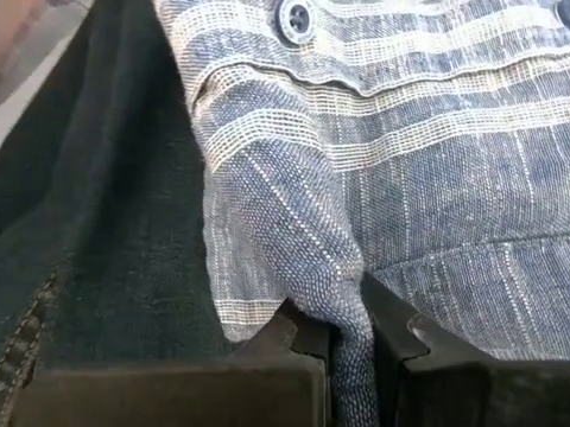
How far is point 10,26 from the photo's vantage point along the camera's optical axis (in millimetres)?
283

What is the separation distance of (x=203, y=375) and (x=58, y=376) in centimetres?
1.3

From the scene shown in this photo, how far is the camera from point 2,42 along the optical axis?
0.279m

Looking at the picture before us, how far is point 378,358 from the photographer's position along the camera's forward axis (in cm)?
6.8

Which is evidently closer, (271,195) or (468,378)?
(468,378)

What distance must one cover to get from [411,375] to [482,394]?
18mm

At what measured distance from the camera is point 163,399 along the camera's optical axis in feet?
0.118

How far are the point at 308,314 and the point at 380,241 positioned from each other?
0.245 ft

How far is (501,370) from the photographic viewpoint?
3.4 centimetres

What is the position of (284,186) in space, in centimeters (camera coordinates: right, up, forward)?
(0.0, 0.6, 8.5)

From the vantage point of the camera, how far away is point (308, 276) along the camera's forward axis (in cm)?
7.7

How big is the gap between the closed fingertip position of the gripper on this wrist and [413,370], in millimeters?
56

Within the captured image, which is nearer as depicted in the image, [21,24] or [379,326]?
[379,326]

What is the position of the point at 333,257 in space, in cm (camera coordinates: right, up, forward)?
(1.0, -0.9, 8.0)

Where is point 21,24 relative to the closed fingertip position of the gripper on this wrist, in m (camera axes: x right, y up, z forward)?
(-0.206, 0.158, 0.178)

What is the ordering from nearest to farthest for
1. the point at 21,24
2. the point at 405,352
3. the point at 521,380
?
1. the point at 521,380
2. the point at 405,352
3. the point at 21,24

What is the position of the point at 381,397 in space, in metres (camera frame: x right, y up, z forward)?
(0.017, -0.033, 0.067)

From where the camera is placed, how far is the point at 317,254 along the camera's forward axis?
3.12 inches

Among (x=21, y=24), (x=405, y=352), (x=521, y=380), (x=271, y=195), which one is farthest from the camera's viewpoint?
(x=21, y=24)

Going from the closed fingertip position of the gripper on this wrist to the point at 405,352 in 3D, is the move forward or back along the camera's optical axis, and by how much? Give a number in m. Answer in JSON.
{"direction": "back", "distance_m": 0.050}

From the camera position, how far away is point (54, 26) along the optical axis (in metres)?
0.287

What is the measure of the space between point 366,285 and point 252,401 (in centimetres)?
5.7

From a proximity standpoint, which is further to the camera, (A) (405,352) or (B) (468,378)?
(A) (405,352)

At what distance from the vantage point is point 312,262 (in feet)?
0.257
